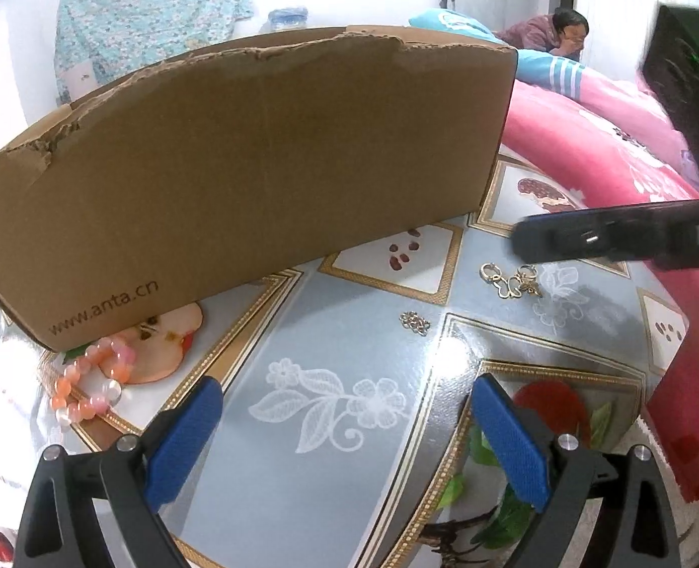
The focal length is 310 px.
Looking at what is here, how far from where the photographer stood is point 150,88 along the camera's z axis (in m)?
0.067

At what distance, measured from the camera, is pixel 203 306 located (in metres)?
0.140

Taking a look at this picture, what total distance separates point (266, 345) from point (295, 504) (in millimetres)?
67

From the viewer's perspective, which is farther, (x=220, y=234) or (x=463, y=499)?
(x=220, y=234)

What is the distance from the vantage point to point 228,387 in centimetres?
11.3

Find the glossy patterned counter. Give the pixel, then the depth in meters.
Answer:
[295, 477], 0.091 meters

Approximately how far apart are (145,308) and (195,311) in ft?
0.088

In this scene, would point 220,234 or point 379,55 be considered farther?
point 220,234

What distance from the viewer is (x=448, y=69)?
108 mm

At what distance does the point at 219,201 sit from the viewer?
112mm

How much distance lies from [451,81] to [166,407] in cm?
18.8

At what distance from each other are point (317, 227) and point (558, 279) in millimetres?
141

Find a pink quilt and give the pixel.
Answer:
(597,135)

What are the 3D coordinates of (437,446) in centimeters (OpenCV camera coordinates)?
(3.2, 5.8, 9.7)

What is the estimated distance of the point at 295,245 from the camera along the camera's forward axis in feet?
0.484

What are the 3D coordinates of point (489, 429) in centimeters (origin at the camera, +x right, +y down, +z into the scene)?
(4.7, 4.8, 8.8)

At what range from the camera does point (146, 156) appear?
0.272 ft

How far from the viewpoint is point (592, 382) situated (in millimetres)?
109

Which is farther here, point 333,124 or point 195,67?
point 333,124
